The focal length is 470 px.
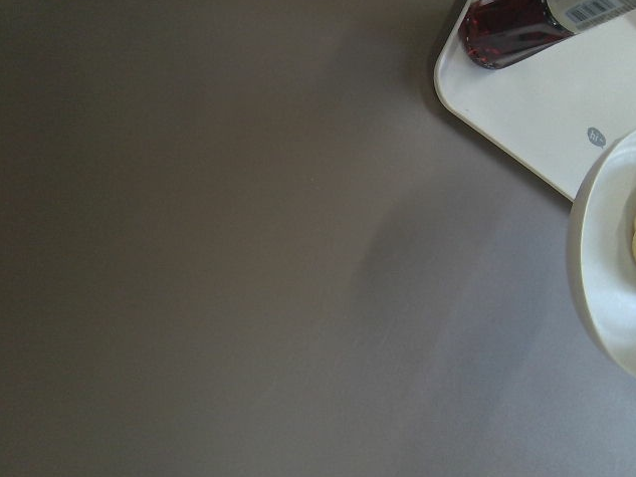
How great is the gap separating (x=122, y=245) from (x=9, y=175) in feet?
0.28

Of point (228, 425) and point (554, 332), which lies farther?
point (554, 332)

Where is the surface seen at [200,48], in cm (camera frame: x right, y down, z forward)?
(-9.0, -14.5, 35.8)

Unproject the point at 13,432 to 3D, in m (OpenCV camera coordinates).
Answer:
(-0.216, 0.138, 0.329)

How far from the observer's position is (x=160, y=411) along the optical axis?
1.187ft

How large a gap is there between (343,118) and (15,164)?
248mm

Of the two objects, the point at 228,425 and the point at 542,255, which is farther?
the point at 542,255

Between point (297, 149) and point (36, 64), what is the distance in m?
0.20

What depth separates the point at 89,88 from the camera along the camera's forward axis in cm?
33.5

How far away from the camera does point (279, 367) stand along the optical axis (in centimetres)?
39.2

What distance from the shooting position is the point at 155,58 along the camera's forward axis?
34.8 centimetres

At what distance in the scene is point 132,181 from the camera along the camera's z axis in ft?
1.14

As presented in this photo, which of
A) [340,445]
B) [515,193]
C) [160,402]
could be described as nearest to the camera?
[160,402]

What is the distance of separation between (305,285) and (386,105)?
0.17 m

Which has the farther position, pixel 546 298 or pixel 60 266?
pixel 546 298

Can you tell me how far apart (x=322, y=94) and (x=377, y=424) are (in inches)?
11.65

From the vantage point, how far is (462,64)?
0.43 m

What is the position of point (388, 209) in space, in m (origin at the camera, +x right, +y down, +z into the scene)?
(0.063, -0.026, 0.418)

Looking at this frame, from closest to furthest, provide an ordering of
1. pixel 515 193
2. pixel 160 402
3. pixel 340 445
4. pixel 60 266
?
pixel 60 266 → pixel 160 402 → pixel 340 445 → pixel 515 193

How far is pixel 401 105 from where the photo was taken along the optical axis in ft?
1.37

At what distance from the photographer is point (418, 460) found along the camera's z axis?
441mm

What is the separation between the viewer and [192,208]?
1.188ft

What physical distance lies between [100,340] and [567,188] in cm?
45.8
